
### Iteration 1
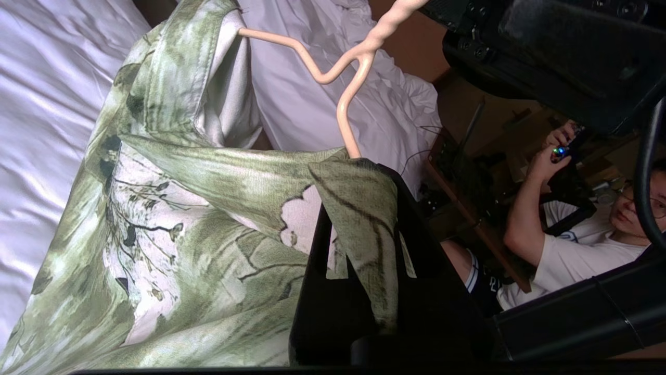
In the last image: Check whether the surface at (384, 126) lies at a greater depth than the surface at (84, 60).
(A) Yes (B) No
A

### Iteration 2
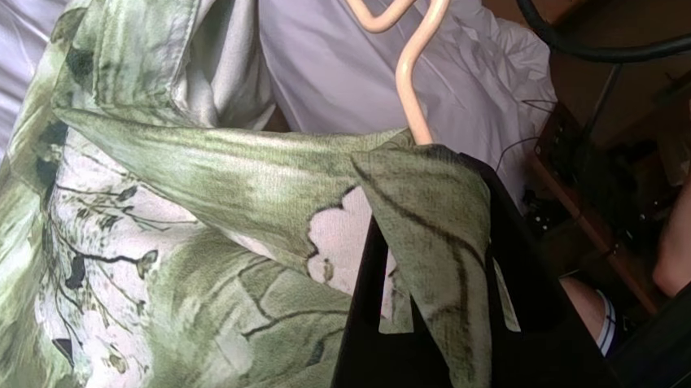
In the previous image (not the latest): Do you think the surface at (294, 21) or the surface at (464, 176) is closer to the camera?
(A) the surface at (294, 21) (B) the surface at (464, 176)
B
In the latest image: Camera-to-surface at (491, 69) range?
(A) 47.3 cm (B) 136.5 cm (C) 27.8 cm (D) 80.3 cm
B

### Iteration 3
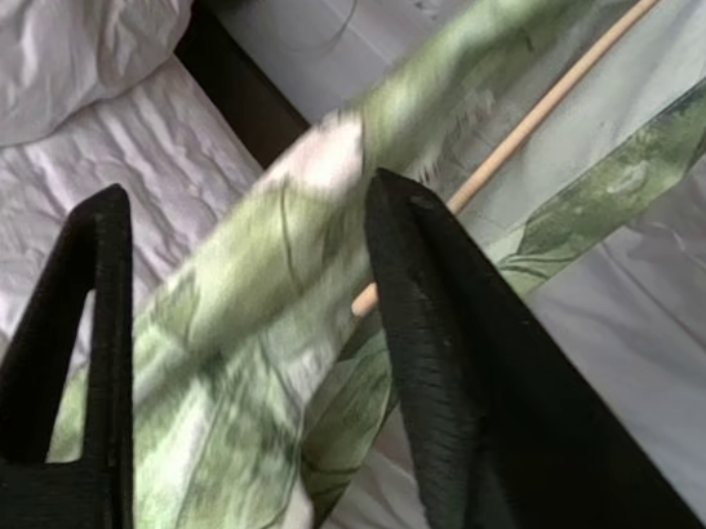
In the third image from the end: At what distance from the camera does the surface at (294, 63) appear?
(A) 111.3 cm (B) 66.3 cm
A
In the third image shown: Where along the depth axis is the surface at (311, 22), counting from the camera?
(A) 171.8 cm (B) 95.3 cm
A
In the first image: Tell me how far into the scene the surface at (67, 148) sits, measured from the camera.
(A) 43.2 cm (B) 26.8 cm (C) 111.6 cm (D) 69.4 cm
A
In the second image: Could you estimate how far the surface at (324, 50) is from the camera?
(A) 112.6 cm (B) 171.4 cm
A
